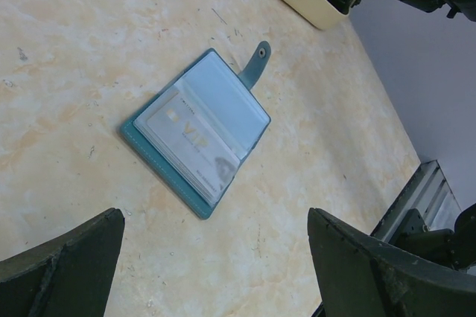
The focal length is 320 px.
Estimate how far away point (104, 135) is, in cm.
24.4
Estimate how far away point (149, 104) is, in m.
0.269
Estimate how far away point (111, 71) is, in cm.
26.4
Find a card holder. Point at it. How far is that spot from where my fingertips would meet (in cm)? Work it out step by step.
Where the fingertips would meet: pixel (213, 216), depth ≈ 14.9 cm
Card holder: pixel (207, 89), depth ≈ 31.1 cm
Ahead = object depth - fingertip depth = 31.1 - 14.9 = 16.2 cm
Right of the fingertips ≈ -0.6 cm
Down from the fingertips ≈ -10.2 cm
Total distance = √(ahead² + right² + down²) = √(16.2² + (-0.6)² + (-10.2)²) = 19.2 cm
